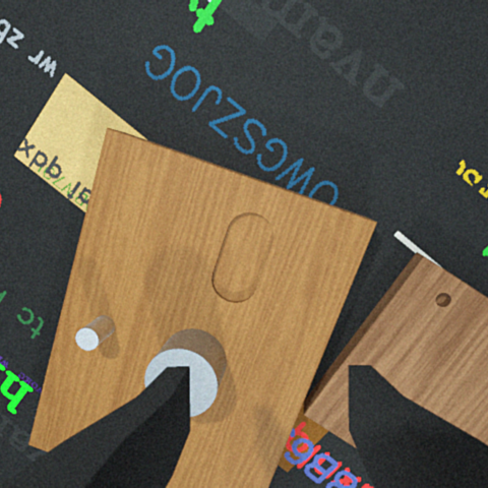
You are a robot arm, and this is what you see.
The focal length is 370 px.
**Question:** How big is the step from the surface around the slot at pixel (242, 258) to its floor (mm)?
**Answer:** 3 mm

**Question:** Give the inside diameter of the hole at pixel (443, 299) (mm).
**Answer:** 9 mm

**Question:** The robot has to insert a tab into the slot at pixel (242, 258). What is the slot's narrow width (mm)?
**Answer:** 26 mm

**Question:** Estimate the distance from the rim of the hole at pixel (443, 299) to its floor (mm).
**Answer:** 7 mm

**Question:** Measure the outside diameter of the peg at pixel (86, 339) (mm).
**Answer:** 13 mm

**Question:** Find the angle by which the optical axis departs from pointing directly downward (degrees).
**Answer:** 13°

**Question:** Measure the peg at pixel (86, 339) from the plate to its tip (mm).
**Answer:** 20 mm

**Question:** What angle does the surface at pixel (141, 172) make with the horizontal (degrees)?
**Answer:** 0°

